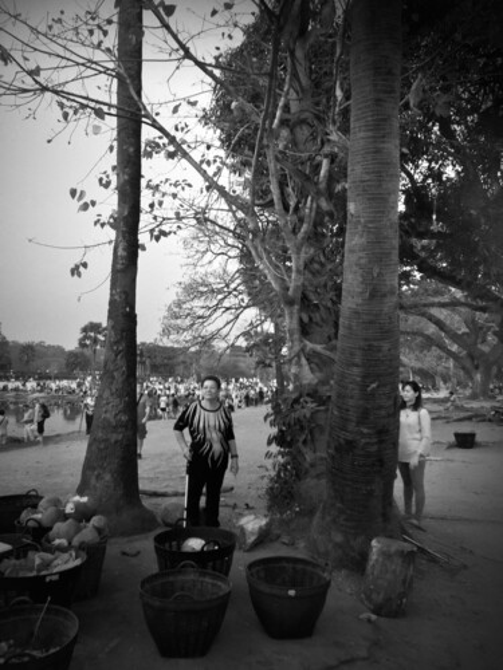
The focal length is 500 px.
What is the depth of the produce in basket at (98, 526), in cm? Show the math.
Opposite edges: (91, 517), (107, 535)
Actual size ~ 20.6 cm
Size in the image = sqrt((107 - 91)**2 + (535 - 517)**2) = 24 px
Distance = focal length * actual size / size in the image = 500 * 20.6 / 24 = 429.2 cm
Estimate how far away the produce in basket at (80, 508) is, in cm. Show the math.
Opposite edges: (64, 509), (96, 509)
Actual size ~ 29.8 cm
Size in the image = 96 - 64 = 32 px
Distance = focal length * actual size / size in the image = 500 * 29.8 / 32 = 465.6 cm
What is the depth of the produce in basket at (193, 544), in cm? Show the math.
Opposite edges: (182, 544), (205, 544)
Actual size ~ 19.5 cm
Size in the image = 205 - 182 = 23 px
Distance = focal length * actual size / size in the image = 500 * 19.5 / 23 = 423.9 cm
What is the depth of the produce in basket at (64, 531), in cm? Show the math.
Opposite edges: (70, 518), (52, 542)
Actual size ~ 24.2 cm
Size in the image = sqrt((70 - 52)**2 + (542 - 518)**2) = 30 px
Distance = focal length * actual size / size in the image = 500 * 24.2 / 30 = 403.3 cm
